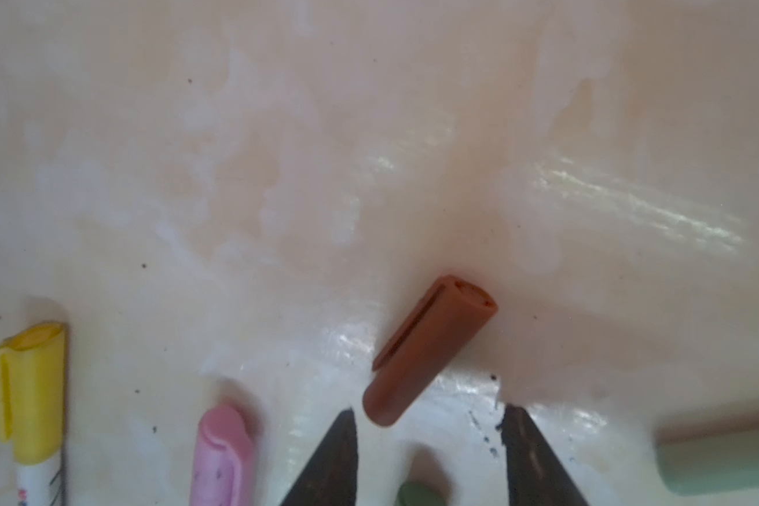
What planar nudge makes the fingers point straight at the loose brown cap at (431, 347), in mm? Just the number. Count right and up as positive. [1, 19]
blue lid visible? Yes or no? no
